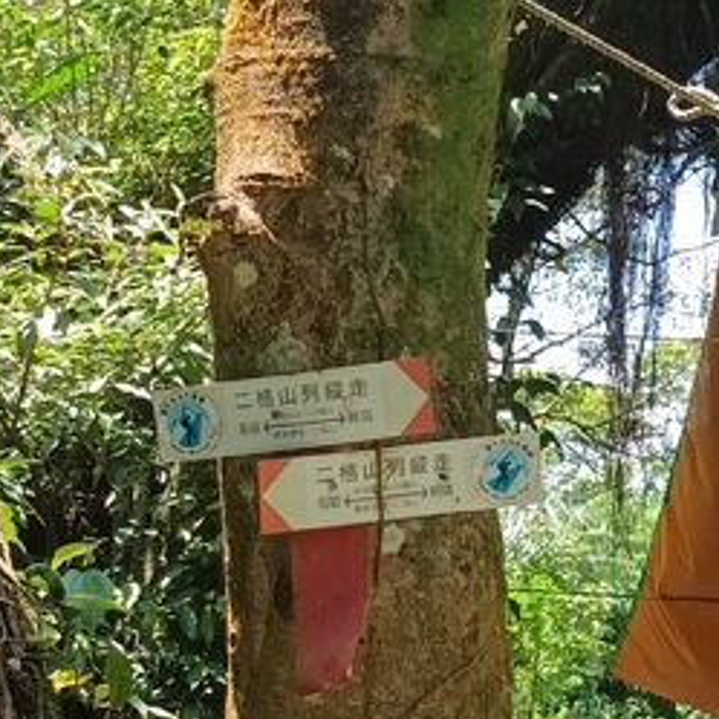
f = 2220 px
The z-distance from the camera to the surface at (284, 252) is 5 feet.
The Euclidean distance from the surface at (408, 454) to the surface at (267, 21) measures 1 foot.
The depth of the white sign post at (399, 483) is 5 feet.
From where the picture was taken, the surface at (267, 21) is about 5 feet away.
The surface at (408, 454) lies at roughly 5 feet from the camera.
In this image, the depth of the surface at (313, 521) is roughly 5 feet.
